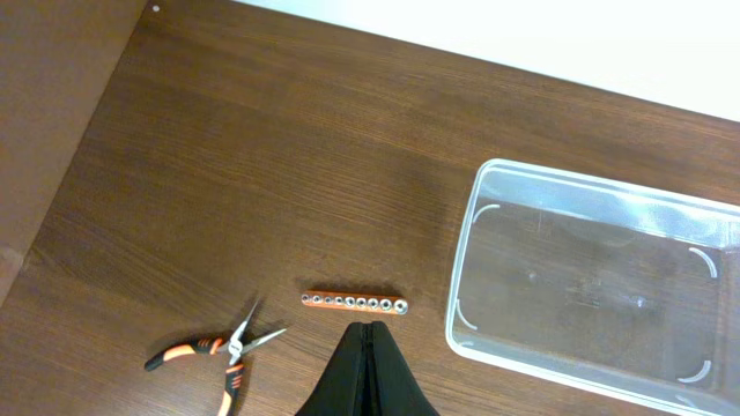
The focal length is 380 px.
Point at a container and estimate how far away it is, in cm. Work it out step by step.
Position in the image: (594, 304)
Edges: (586, 389), (627, 184)
Size in pixels = √((627 - 586)² + (389 - 184)²) = 209 px
Real size ≈ 23.9 cm
Depth = focal length · real size / size in pixels = 380 · 23.9 / 209 = 43.5 cm
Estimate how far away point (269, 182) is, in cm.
47.5
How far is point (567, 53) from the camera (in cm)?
44.0
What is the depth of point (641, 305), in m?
0.417
